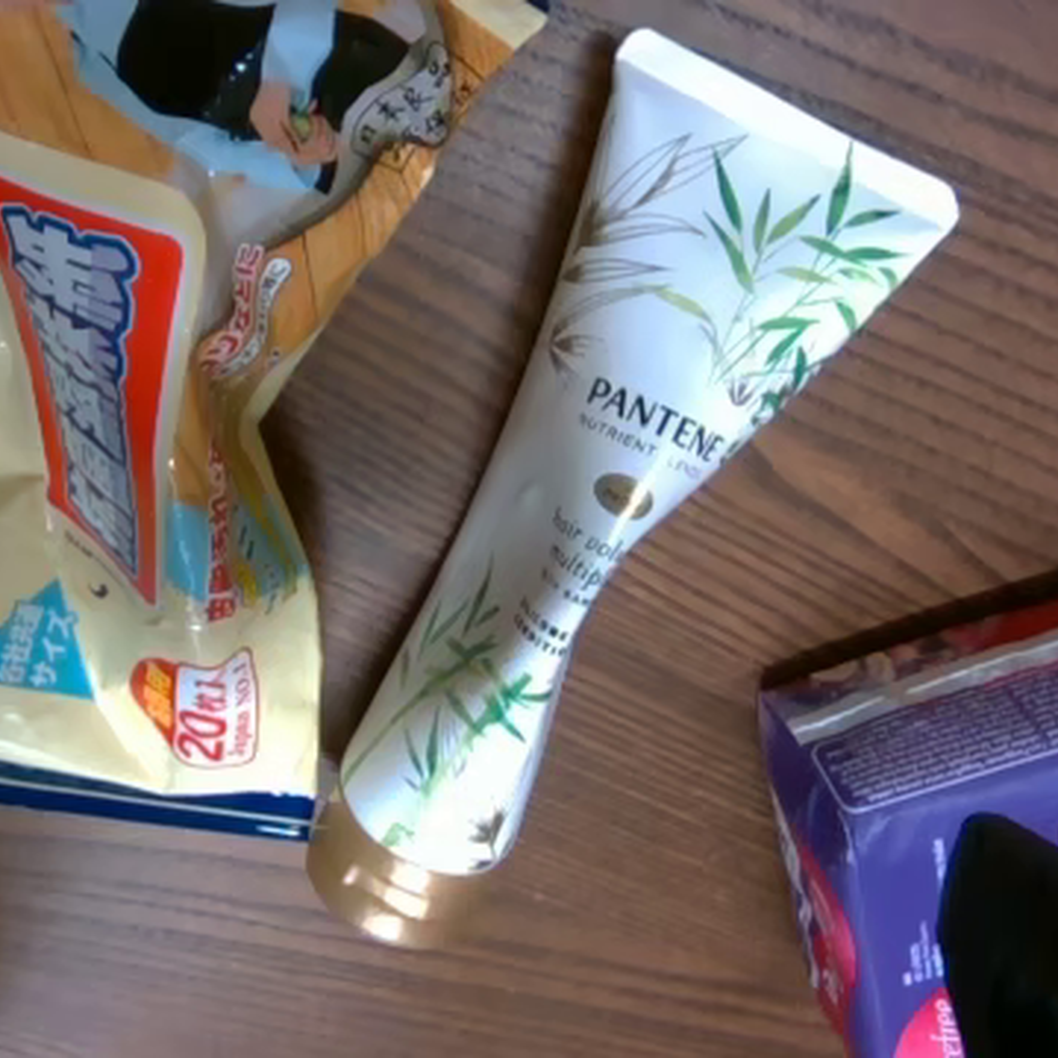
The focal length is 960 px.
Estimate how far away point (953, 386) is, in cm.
24.1
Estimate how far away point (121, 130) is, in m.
0.152
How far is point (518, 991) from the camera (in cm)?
31.9
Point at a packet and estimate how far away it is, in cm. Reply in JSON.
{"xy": [130, 171], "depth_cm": 15.2}
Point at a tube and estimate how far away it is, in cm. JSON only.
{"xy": [756, 224], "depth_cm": 19.0}
